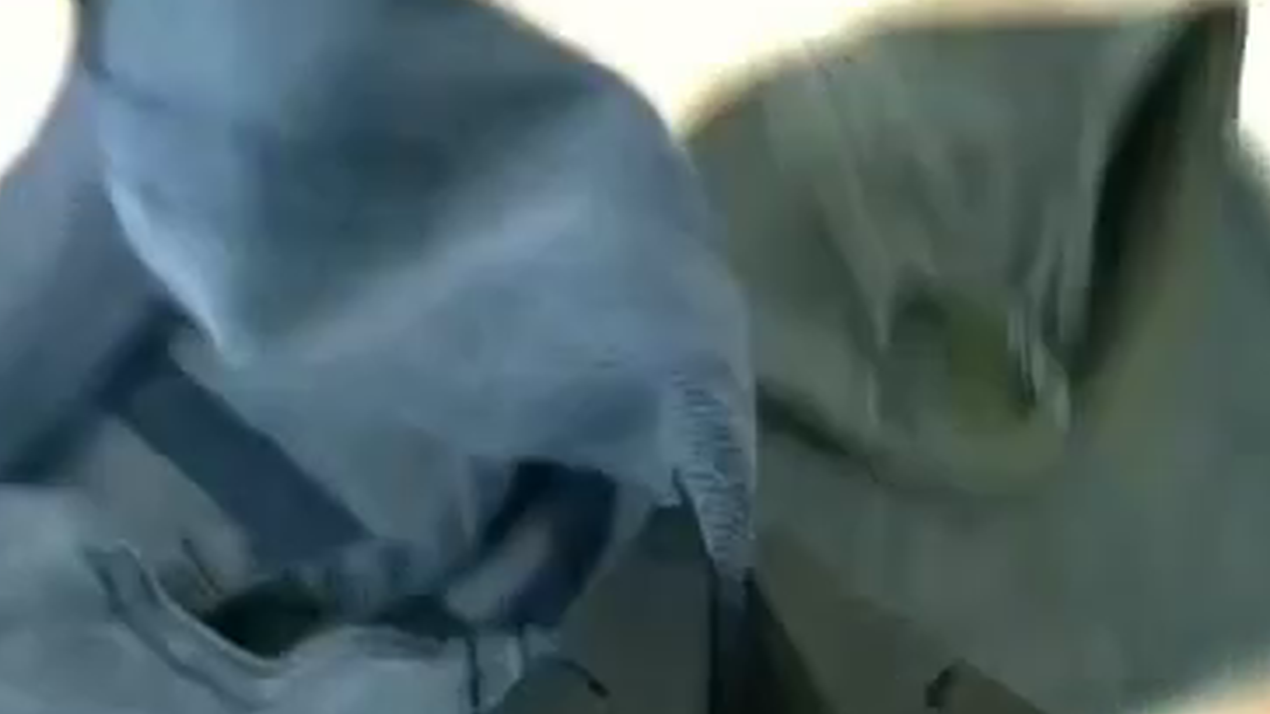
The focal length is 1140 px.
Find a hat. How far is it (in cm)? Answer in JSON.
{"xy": [1086, 463], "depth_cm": 30.1}
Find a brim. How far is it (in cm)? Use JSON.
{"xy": [1131, 582], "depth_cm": 29.0}
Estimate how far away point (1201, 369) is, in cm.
31.1
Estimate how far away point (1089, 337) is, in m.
0.314
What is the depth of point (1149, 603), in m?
0.288
